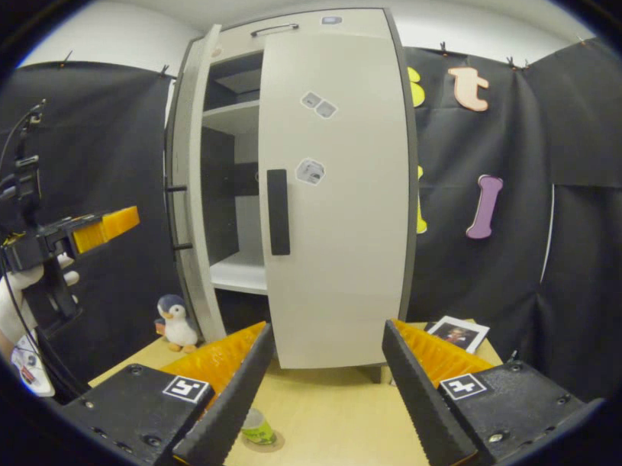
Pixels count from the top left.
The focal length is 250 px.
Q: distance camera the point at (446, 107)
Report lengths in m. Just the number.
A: 0.788
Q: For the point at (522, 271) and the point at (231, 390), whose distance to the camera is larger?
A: point at (522, 271)
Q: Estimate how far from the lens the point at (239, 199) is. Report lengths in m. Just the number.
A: 0.739
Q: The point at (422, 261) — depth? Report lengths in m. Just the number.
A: 0.946
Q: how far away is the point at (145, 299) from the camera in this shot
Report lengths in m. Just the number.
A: 0.897
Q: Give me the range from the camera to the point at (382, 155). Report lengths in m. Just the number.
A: 0.376
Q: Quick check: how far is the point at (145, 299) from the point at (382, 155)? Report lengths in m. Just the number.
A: 1.134
